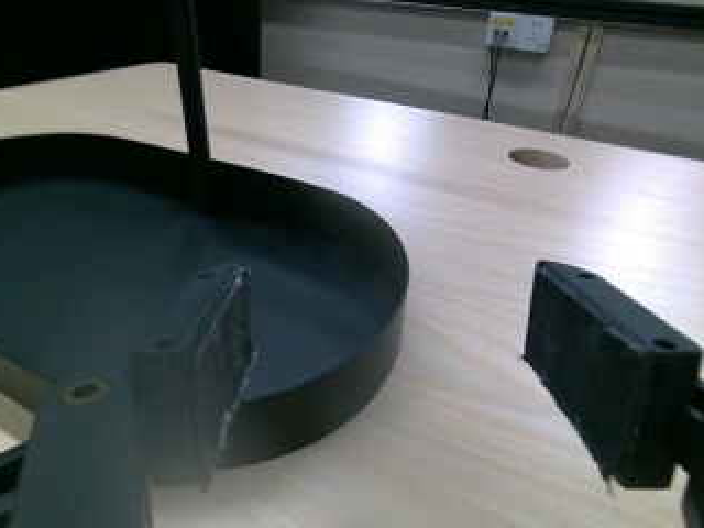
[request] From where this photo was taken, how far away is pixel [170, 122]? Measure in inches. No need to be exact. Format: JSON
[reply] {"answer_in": 17}
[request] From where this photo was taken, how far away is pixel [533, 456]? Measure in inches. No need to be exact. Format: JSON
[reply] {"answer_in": 6}
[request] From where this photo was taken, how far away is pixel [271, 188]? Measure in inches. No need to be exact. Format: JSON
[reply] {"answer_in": 10}
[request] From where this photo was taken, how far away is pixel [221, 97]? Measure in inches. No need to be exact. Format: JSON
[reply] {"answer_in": 21}
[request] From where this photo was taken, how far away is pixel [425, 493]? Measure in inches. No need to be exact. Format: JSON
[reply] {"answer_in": 6}
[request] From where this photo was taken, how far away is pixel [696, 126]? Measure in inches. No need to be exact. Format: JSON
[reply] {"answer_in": 46}
